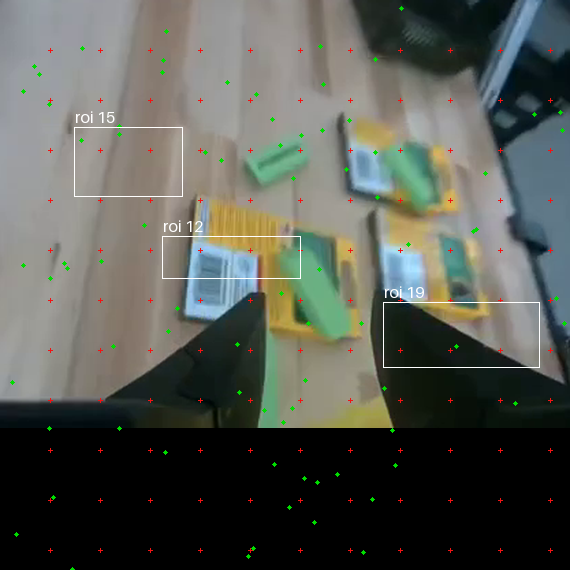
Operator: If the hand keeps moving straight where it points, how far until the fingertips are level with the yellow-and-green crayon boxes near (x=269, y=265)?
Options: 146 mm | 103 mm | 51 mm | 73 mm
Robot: 146 mm
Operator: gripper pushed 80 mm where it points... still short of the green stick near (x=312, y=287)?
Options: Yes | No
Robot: Yes
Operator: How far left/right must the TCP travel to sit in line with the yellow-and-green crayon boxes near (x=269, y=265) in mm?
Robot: 19 mm to the left
